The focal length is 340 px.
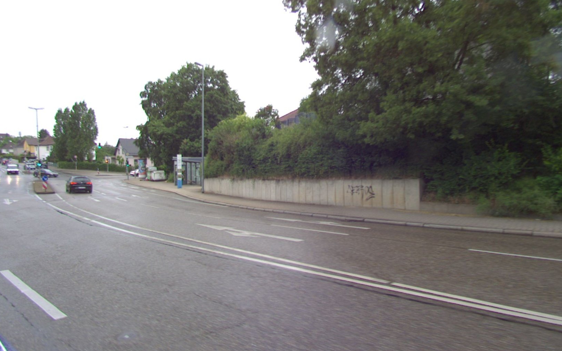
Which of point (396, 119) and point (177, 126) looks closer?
point (396, 119)

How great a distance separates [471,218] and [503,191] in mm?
1383

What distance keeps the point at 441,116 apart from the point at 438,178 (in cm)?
285

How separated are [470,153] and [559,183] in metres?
2.88

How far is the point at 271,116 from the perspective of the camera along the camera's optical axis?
2607 centimetres

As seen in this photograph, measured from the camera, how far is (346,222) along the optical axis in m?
12.2

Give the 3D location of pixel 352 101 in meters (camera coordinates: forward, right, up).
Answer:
(14.24, 2.96, 2.96)

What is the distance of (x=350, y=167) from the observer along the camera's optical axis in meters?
15.7

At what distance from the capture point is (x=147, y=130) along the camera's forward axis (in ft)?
192

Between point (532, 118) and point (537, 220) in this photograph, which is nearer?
point (537, 220)

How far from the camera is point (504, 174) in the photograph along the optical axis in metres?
11.6

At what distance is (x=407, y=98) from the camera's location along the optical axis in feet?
39.5

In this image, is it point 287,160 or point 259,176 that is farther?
point 259,176

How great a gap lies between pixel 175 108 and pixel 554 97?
154 ft

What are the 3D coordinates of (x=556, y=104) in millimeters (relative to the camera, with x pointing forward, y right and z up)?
(10568, 8311, 2080)

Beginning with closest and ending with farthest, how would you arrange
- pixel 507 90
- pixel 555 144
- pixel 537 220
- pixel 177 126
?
pixel 537 220 < pixel 507 90 < pixel 555 144 < pixel 177 126

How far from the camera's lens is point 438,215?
1222cm

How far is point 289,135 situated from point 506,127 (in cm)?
1100

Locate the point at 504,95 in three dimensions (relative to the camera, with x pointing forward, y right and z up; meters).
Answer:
(10.39, 6.65, 2.33)

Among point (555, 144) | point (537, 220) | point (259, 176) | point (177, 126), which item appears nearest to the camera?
point (537, 220)

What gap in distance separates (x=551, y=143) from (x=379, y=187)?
231 inches

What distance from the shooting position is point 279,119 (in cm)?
2636

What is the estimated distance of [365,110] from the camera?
544 inches
